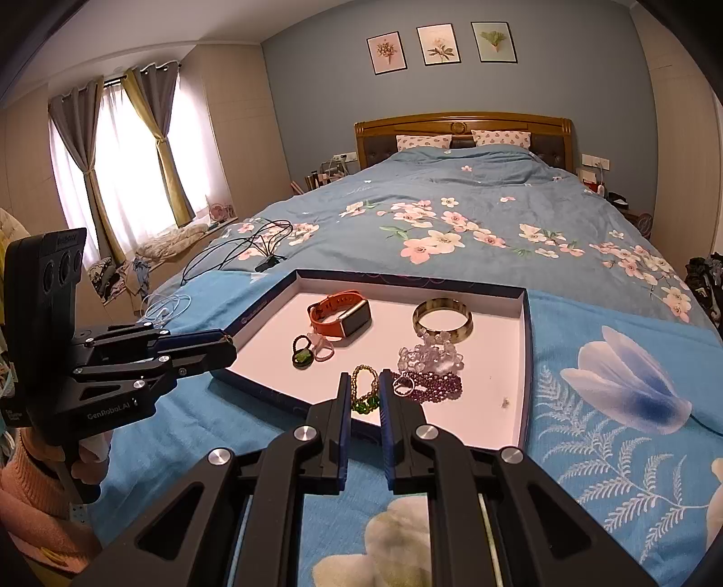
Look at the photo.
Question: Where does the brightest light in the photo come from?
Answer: The window on the left

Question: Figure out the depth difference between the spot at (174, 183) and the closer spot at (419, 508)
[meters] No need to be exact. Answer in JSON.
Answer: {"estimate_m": 1.73}

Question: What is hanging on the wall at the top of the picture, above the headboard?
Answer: Three framed plant pictures

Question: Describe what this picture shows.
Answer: A bedroom seen through a wide-angle camera, with black gripper jaws reaching toward a shallow box of jewelry and a wristband on a bed with blue floral bedding, and another hand-held gripper at the left.

